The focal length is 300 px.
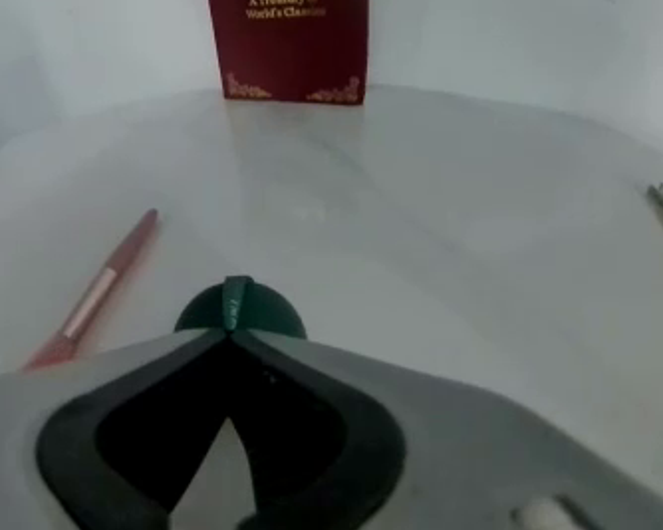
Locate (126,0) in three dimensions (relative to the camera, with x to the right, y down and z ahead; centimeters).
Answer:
(-26.6, -36.2, 24.3)

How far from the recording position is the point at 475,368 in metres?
0.128

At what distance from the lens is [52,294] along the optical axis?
12.3cm

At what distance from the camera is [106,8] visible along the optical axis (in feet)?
0.827

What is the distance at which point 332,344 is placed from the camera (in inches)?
5.14

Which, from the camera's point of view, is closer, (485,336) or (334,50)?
(485,336)

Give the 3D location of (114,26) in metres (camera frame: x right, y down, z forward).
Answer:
(-0.310, -0.352, 0.275)

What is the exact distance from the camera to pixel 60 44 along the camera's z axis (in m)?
0.304

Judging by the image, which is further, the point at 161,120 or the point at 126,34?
the point at 126,34

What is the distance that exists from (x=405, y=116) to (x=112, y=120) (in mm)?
324

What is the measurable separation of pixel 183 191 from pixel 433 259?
0.159 m

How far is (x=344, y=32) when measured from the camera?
0.215m

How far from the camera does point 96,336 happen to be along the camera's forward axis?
0.115 m

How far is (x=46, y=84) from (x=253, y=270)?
0.742 meters

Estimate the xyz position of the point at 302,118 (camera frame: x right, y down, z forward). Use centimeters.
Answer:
(-2.1, -13.1, 25.1)

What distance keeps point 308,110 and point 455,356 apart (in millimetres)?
235

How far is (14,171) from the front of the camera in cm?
18.6

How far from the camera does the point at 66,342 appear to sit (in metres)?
0.103

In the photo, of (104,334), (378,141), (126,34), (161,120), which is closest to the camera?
(104,334)

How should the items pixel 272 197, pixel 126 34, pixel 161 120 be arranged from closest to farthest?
pixel 272 197 < pixel 161 120 < pixel 126 34

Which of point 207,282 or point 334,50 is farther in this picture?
point 334,50

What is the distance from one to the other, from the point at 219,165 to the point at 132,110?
202mm

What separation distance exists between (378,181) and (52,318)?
0.209 metres
